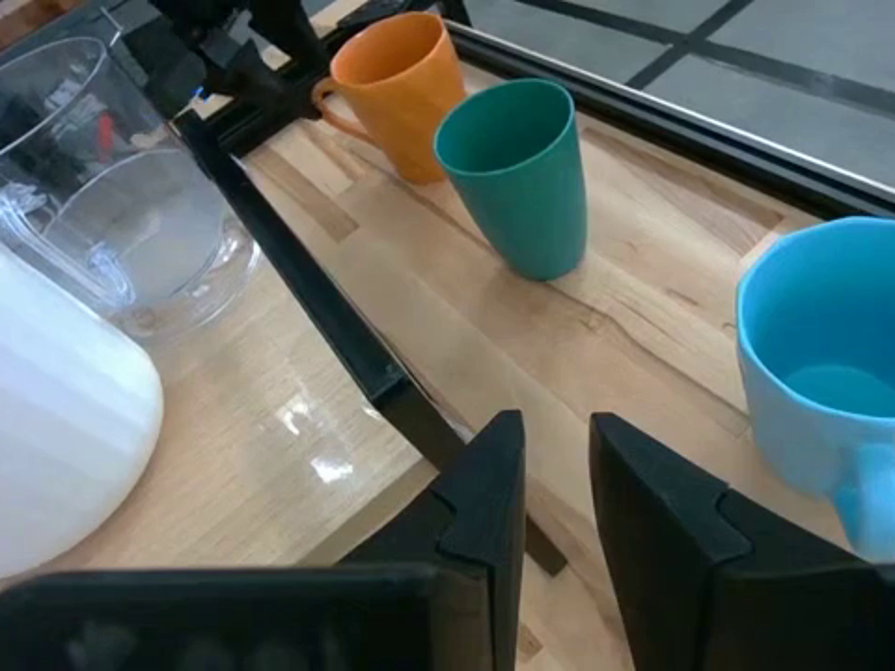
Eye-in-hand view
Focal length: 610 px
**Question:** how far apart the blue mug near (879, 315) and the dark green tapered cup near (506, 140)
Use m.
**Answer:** Somewhere around 0.221 m.

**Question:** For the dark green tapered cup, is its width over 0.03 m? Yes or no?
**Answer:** Yes.

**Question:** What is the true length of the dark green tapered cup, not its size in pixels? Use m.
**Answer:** 0.110 m.

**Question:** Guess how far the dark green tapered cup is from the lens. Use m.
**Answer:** That's 0.365 m.

